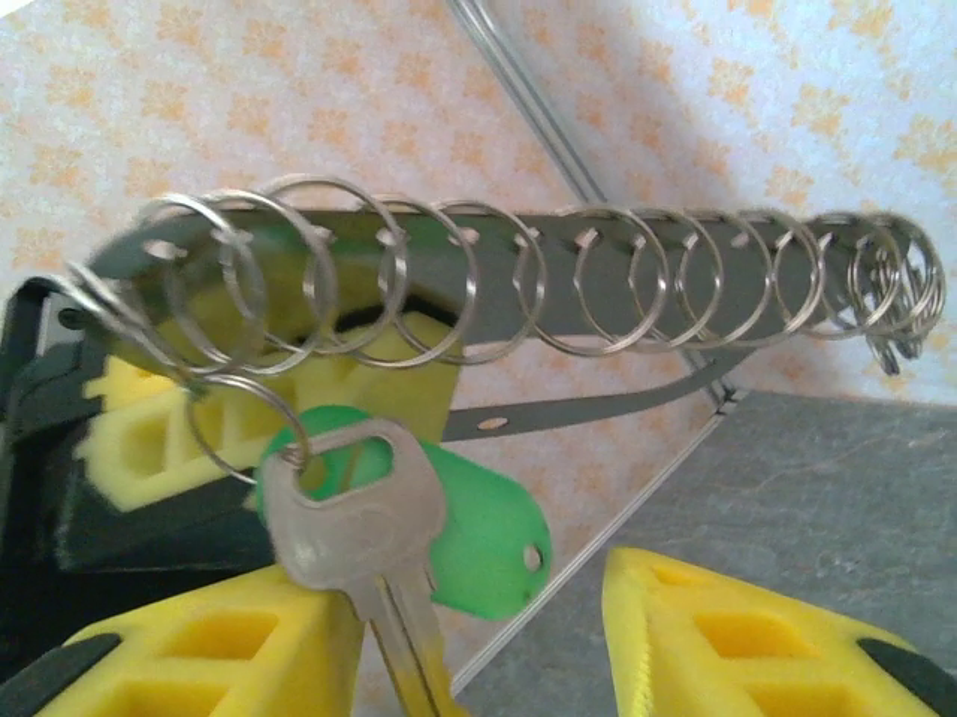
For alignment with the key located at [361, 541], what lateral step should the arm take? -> Left: 1.7 cm.
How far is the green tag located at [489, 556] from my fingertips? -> 0.4 cm.
